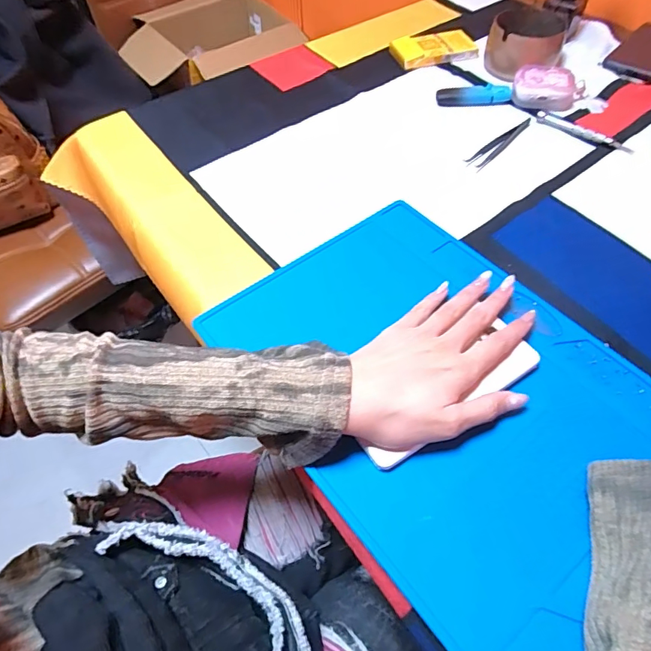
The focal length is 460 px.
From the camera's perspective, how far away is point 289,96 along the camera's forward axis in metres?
0.566

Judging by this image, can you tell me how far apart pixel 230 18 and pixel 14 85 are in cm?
60.9

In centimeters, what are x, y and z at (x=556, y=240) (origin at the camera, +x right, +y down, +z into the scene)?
(20.5, -7.5, 41.4)

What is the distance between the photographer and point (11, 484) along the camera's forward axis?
110.9cm

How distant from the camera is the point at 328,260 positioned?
40.7 cm

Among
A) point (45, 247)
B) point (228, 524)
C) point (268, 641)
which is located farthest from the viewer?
point (45, 247)

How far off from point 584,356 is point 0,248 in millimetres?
996

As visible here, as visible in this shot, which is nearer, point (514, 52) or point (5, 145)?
point (514, 52)

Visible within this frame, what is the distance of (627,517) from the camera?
25.2 cm

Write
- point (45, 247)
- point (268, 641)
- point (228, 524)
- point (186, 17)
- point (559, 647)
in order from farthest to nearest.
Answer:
point (186, 17), point (45, 247), point (228, 524), point (268, 641), point (559, 647)

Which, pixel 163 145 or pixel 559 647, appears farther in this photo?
pixel 163 145

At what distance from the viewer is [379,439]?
11.02 inches

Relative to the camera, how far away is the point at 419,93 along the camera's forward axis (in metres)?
0.667

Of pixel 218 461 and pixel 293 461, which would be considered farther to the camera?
pixel 218 461

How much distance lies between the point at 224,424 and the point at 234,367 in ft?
0.128

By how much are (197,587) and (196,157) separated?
398 mm

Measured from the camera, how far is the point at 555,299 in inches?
15.27

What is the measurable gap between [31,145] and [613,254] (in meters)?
0.941

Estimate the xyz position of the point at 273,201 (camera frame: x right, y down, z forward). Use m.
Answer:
(-0.085, -0.203, 0.764)

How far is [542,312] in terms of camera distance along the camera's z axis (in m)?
0.366

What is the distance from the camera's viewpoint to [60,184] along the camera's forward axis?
55.1 cm

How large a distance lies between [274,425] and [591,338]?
248 mm

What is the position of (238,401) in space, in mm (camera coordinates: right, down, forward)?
(-52, 46, 274)
